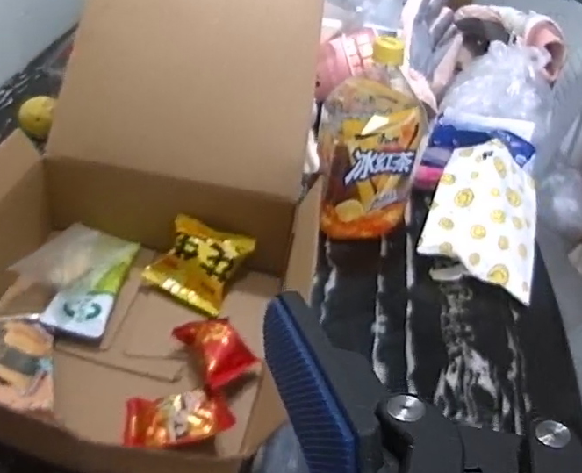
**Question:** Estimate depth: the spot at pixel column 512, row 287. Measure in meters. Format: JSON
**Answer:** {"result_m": 0.518}

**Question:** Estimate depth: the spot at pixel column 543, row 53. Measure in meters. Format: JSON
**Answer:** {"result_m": 0.624}

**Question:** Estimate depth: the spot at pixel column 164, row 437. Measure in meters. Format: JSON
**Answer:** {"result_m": 0.339}

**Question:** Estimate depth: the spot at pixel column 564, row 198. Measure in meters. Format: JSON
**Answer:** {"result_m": 1.810}

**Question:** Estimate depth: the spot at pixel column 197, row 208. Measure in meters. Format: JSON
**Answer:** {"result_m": 0.464}

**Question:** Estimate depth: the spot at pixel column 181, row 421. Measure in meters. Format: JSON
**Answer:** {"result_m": 0.349}

